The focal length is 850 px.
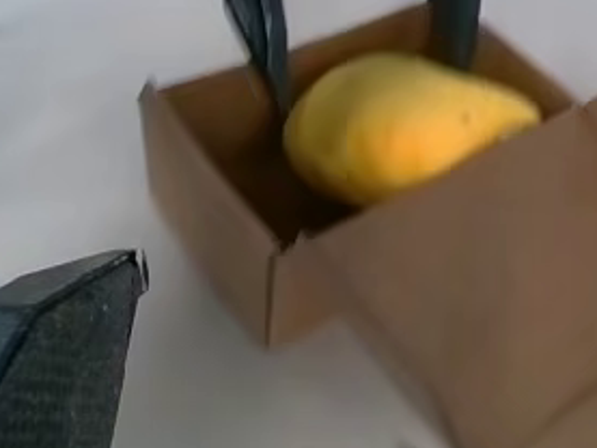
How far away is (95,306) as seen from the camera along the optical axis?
0.302 feet

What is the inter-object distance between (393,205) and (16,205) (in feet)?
0.550

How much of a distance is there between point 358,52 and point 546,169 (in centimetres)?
9.0

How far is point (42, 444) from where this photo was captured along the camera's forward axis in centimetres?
7.6

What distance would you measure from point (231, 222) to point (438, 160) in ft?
0.241

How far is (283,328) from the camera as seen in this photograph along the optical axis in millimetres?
296

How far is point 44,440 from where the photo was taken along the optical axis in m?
0.076

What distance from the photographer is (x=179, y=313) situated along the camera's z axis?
0.319 meters

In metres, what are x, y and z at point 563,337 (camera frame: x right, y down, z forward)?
(0.081, 0.035, 0.253)

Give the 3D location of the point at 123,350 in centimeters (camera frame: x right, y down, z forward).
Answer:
(-2.1, 1.5, 10.4)

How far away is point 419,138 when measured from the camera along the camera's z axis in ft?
0.951

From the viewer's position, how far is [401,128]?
291 millimetres

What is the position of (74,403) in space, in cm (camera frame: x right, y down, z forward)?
(-2.1, 1.7, 8.4)

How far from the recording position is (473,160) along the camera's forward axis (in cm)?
28.7

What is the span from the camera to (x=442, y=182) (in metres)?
0.278
